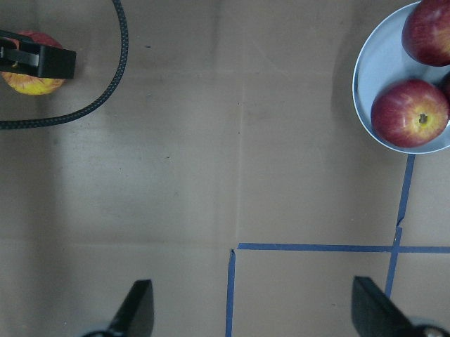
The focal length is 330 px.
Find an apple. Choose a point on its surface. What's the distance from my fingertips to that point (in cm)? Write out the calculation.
Where the fingertips would meet: pixel (250, 286), depth ≈ 16.0 cm
Apple: pixel (410, 111), depth ≈ 35.8 cm
Ahead = object depth − fingertip depth = 35.8 − 16.0 = 19.8 cm
Right of the fingertips ≈ 19.0 cm
Down from the fingertips ≈ -12.1 cm
Straight-line distance = √(ahead² + right² + down²) = √(19.8² + 19.0² + (-12.1)²) = 30.0 cm
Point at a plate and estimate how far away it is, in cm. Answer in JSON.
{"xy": [383, 62], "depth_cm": 40.3}
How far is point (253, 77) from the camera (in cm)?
41.3
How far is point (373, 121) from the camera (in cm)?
39.9
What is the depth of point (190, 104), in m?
0.42
